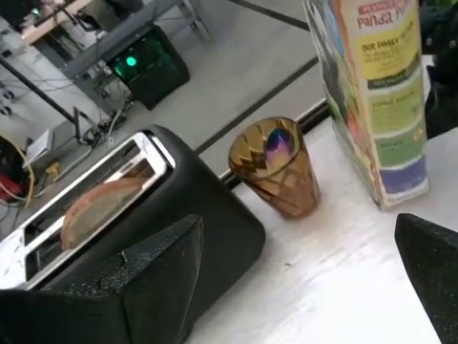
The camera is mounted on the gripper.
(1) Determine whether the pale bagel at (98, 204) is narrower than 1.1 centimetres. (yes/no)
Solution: No
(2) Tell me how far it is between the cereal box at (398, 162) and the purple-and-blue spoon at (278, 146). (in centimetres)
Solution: 12.4 centimetres
